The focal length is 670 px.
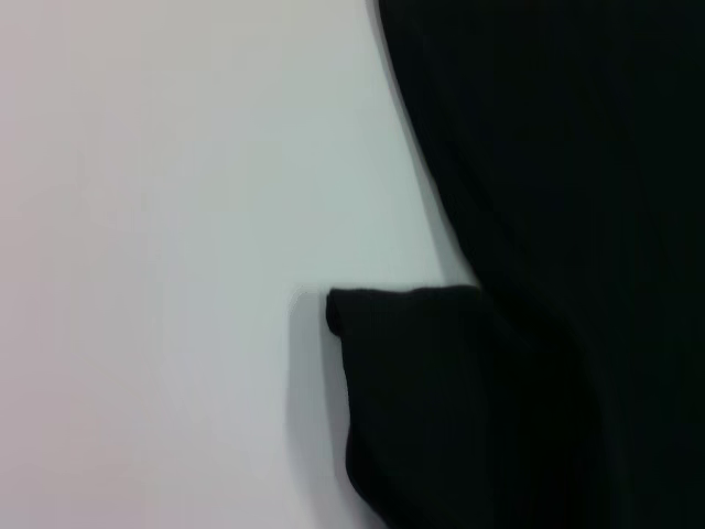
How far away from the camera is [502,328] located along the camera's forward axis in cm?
25.8

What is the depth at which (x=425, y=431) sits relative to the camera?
0.753ft

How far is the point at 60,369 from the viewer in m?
0.194

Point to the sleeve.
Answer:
(441, 408)

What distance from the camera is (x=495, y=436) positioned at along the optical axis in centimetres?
24.0

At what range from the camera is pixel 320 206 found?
0.254m

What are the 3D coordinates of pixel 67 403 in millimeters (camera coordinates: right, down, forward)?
(-78, 38, 190)

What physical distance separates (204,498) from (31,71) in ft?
0.514

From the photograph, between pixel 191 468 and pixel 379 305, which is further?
pixel 379 305

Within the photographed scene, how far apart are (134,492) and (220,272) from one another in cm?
7.3

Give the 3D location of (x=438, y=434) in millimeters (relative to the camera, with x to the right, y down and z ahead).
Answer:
(32, 57, 231)

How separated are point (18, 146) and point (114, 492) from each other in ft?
0.381

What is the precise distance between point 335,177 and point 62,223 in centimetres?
10.1

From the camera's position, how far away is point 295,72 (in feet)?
0.916

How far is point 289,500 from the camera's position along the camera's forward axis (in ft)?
0.656

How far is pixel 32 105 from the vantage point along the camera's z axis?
23.0 centimetres

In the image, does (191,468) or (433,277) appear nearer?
(191,468)

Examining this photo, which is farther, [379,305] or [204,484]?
[379,305]
